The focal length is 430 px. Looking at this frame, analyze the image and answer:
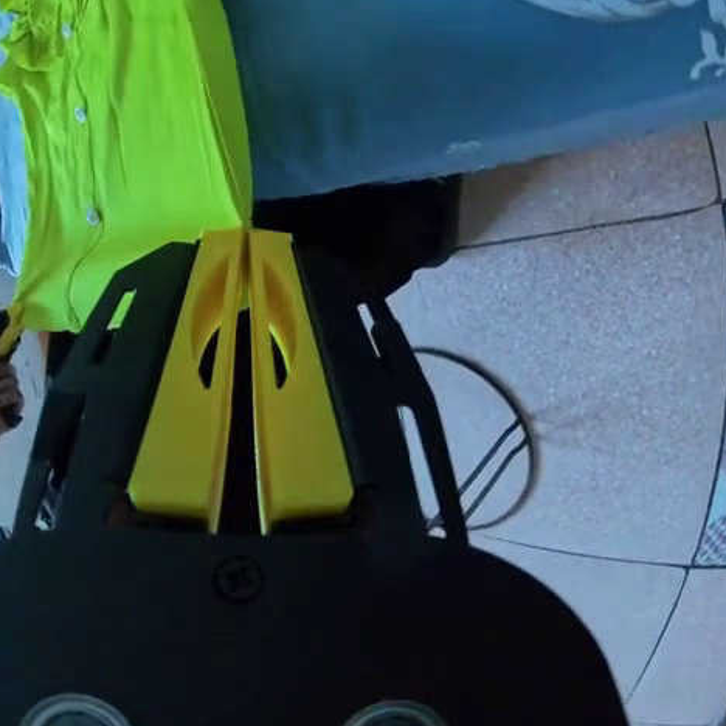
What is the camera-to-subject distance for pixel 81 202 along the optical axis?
1.281 ft

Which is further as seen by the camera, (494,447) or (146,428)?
(494,447)

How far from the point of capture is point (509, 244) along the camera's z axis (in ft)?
2.116

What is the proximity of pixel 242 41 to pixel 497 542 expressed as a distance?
942 millimetres

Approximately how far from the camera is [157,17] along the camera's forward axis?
0.720 ft

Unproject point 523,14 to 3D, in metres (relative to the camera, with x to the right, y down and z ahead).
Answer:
(0.067, -0.115, 0.120)

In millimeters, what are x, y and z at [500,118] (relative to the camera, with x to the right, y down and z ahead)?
(65, -100, 169)

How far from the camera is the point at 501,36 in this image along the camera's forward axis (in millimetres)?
129

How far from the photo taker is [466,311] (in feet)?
2.409

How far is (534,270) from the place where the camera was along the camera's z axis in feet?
2.098

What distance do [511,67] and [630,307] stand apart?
0.543 metres

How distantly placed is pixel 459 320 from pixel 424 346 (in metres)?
0.091

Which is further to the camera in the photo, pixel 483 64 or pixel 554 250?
pixel 554 250

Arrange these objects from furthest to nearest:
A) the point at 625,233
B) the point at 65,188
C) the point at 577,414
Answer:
1. the point at 577,414
2. the point at 625,233
3. the point at 65,188

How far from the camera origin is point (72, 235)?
418 mm

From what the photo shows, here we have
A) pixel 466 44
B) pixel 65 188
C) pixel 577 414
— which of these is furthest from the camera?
pixel 577 414

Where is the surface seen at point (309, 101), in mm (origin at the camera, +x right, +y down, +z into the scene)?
(-22, -128, 188)

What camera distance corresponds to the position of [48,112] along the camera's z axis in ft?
1.348

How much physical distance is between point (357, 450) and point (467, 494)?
0.855 metres

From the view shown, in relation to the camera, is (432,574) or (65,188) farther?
(65,188)

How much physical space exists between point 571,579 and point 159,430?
0.950m

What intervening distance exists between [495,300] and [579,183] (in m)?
0.221

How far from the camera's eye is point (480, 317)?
0.724 m
